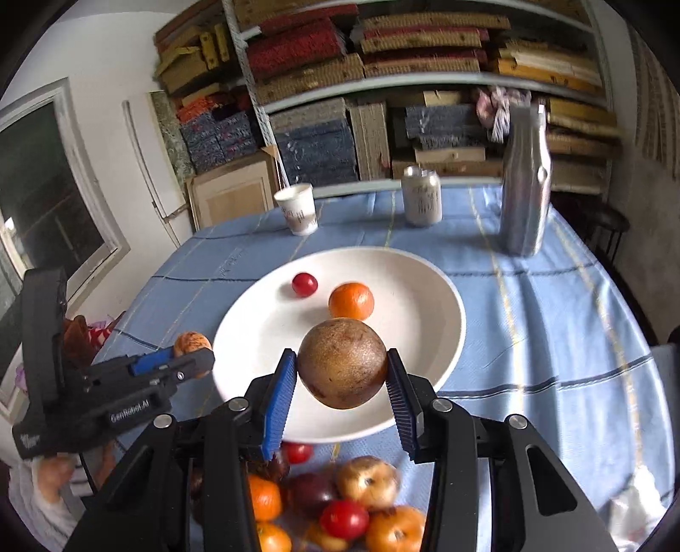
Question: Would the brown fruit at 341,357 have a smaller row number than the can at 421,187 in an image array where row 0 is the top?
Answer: No

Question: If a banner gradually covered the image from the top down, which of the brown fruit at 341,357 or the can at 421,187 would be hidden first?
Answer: The can

